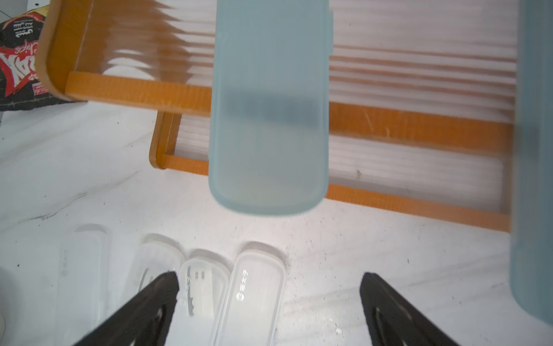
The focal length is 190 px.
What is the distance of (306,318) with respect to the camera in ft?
0.874

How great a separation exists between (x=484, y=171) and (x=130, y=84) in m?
0.412

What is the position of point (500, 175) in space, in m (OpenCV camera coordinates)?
(0.300, 0.003, 0.252)

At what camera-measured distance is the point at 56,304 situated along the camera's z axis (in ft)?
1.016

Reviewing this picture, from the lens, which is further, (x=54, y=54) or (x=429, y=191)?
(x=429, y=191)

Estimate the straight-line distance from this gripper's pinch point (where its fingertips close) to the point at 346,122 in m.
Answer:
0.105

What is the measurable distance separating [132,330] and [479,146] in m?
0.199

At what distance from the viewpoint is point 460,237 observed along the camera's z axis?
10.13 inches

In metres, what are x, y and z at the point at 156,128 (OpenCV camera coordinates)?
(-0.165, -0.060, 0.281)

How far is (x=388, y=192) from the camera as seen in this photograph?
267 millimetres

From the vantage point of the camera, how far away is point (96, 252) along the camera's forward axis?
1.023 ft

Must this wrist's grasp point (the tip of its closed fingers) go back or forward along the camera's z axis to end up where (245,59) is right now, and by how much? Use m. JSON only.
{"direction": "forward", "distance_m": 0.022}

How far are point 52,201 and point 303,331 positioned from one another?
453 millimetres

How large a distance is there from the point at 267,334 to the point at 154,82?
31.2 cm

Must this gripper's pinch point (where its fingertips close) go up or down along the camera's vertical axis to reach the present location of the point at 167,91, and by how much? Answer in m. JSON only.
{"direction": "up", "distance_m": 0.110}

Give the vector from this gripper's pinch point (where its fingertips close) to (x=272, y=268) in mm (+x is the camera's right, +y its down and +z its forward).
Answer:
(1, 78, 183)

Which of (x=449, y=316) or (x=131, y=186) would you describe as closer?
(x=449, y=316)

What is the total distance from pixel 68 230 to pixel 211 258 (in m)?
0.253

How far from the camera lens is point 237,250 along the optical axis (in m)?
0.288

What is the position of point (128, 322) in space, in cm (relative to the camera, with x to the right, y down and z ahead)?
(-4.8, 4.7, 6.5)

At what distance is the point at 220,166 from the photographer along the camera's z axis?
0.113 meters

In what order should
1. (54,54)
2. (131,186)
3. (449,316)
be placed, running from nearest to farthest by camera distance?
(54,54), (449,316), (131,186)

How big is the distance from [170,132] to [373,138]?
0.928ft

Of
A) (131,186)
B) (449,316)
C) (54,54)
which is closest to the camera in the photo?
(54,54)

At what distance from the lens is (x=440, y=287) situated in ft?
0.831

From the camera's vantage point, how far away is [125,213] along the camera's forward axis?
31.4 cm

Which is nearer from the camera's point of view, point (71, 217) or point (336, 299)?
point (336, 299)
